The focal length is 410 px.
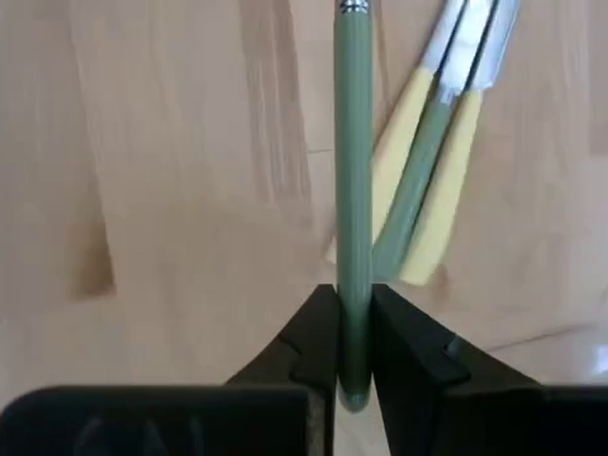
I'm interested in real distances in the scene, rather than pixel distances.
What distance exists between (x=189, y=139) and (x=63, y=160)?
53mm

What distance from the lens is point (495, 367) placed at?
0.205 ft

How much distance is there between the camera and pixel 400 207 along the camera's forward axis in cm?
22.7

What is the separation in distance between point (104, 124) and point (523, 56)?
9.33 inches

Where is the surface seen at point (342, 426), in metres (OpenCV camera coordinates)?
(0.022, 0.113, 0.233)

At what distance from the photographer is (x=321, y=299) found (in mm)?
93

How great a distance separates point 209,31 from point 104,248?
0.109 m

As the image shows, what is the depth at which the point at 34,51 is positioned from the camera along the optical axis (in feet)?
0.545

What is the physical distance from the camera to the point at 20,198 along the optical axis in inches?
6.73

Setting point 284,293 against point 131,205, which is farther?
point 284,293

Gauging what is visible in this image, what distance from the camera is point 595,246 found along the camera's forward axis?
285 millimetres

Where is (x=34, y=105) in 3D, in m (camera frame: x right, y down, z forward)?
(-0.110, -0.050, 0.168)

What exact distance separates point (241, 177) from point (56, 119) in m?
0.081

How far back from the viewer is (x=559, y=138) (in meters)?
0.262

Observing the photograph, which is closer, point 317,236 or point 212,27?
point 212,27

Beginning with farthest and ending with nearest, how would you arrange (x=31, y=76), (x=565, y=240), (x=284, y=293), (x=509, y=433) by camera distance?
(x=565, y=240) > (x=284, y=293) > (x=31, y=76) > (x=509, y=433)

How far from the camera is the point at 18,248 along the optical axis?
17.3cm
